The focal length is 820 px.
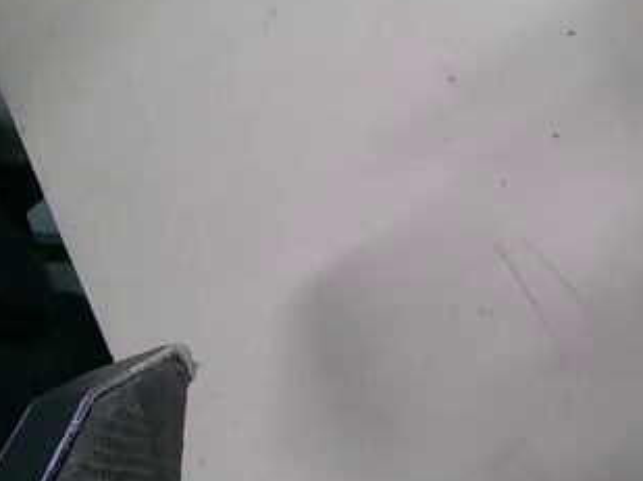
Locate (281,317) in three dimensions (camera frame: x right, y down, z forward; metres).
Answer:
(-0.007, 0.013, 0.141)

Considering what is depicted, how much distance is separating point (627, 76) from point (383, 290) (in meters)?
0.052

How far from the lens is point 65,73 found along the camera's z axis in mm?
176

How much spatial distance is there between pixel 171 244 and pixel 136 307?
0.043 ft

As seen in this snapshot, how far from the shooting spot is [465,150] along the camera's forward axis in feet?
0.451

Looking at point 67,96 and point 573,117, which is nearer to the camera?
point 573,117

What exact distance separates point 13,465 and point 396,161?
0.088 m

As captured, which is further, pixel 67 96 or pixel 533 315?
pixel 67 96

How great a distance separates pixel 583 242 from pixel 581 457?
0.033 meters

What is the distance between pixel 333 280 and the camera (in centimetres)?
13.9

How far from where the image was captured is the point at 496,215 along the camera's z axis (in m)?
0.132

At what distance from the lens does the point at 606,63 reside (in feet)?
0.436

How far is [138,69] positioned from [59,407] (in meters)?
0.105

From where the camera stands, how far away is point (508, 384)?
0.123 metres

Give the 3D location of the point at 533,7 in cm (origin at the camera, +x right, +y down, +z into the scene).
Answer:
(3.6, -4.0, 14.1)

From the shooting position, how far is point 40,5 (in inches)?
7.27

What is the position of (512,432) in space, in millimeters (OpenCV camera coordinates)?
(29, 29, 121)

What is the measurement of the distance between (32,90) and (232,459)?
91 mm

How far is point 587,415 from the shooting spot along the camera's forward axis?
11.7 centimetres

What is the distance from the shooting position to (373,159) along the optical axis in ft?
0.470

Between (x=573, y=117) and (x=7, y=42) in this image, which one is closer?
(x=573, y=117)
